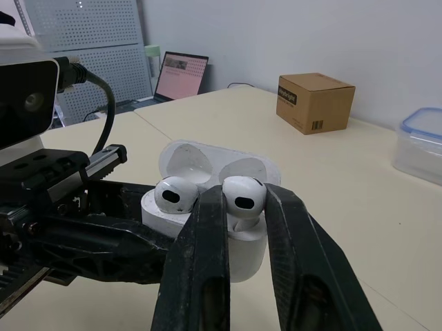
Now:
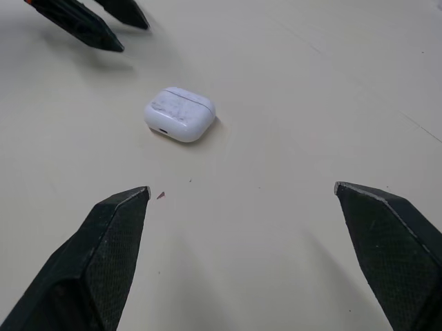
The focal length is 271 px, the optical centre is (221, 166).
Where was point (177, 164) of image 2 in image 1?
out of view
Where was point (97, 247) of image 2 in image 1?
on the gripper
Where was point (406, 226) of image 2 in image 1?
on the gripper
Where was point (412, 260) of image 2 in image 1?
on the gripper
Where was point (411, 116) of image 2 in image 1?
[413, 315]
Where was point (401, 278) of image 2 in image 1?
on the gripper
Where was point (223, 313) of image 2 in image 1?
out of view
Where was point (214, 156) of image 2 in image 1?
out of view
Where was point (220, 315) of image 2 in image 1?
out of view
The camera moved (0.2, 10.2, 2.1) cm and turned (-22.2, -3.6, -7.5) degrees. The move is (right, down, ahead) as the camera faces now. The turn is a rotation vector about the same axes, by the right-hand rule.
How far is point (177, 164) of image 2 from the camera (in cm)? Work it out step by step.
Same point in image 1: out of view, so can't triangulate
Depth by eye ~ 19.9 cm
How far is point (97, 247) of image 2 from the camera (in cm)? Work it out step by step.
Same point in image 1: it moves with the camera, so can't triangulate
Depth by eye ~ 6.2 cm
